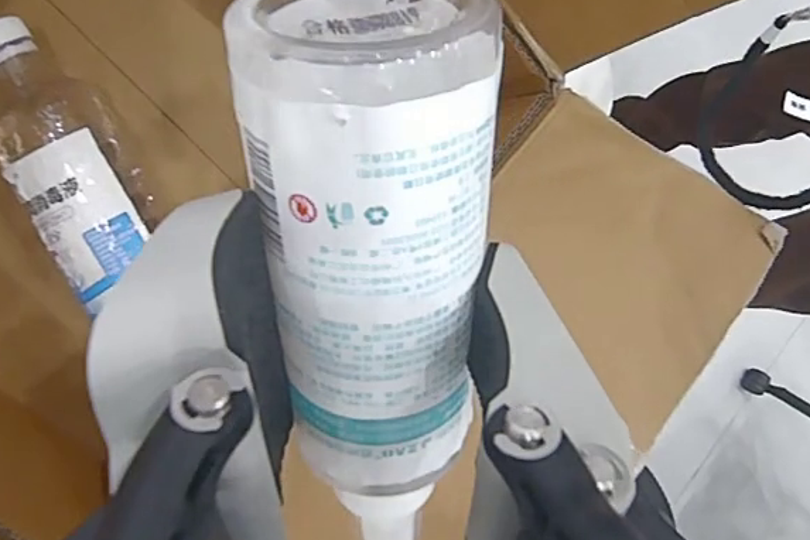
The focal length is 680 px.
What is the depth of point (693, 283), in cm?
28.6
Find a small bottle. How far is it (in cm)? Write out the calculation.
Location: (54, 139)
Edges: (10, 184), (116, 122)
Size in pixels = √((116 - 10)² + (184 - 122)²) = 123 px
Real size ≈ 5.8 cm
Distance = focal length · real size / size in pixels = 680 · 5.8 / 123 = 32.1 cm
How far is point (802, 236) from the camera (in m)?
0.810
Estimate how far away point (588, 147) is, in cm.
31.3
